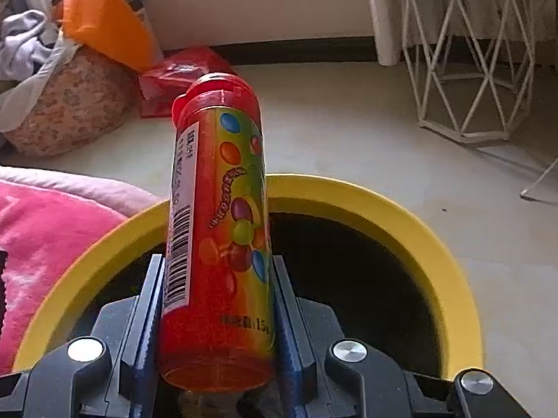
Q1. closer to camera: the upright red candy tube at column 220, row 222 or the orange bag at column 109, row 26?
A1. Of the upright red candy tube at column 220, row 222 and the orange bag at column 109, row 26, the lower depth value goes to the upright red candy tube.

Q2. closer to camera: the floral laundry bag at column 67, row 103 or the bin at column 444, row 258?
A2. Of the floral laundry bag at column 67, row 103 and the bin at column 444, row 258, the lower depth value goes to the bin.

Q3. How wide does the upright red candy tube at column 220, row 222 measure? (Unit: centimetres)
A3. The physical width of the upright red candy tube at column 220, row 222 comes out to 2.4 centimetres.

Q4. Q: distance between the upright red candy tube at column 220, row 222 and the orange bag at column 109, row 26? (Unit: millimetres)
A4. The straight-line distance between the upright red candy tube at column 220, row 222 and the orange bag at column 109, row 26 is 1545 millimetres.

